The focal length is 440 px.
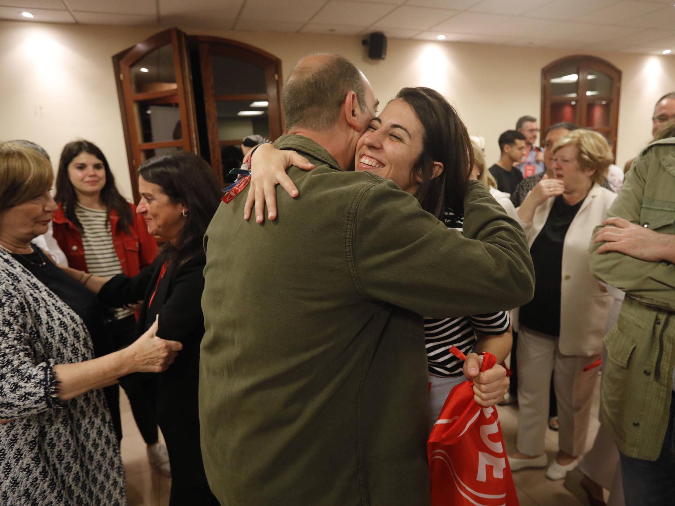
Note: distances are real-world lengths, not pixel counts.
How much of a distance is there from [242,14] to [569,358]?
4413mm

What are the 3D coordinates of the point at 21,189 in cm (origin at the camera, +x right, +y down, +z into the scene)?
(-98, -20, 139)

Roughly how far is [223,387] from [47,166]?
1.03 m

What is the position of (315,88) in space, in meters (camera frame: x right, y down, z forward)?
(-0.05, -0.41, 1.08)

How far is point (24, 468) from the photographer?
1.27m

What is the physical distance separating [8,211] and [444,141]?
4.39 feet

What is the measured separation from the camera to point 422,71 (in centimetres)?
592

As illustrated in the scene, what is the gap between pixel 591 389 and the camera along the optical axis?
7.37 feet

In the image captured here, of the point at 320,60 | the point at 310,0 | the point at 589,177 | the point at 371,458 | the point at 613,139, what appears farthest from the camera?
the point at 613,139

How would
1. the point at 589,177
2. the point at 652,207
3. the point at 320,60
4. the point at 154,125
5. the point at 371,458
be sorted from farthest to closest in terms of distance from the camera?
the point at 154,125 > the point at 589,177 > the point at 652,207 > the point at 320,60 > the point at 371,458

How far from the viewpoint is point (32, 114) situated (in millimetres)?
4663

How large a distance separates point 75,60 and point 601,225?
5.26m

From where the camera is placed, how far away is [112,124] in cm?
491

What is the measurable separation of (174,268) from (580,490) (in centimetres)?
215

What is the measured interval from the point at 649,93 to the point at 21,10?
8.82m

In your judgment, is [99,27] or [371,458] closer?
[371,458]

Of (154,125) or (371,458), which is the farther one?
(154,125)

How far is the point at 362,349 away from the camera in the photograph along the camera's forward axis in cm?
91

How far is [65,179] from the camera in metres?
2.61

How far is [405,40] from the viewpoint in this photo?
18.9 ft

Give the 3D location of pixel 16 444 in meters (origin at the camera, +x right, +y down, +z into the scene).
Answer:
(-0.91, 0.54, 1.27)

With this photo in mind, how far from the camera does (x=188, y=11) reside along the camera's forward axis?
4.38 meters

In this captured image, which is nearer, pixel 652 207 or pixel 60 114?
pixel 652 207
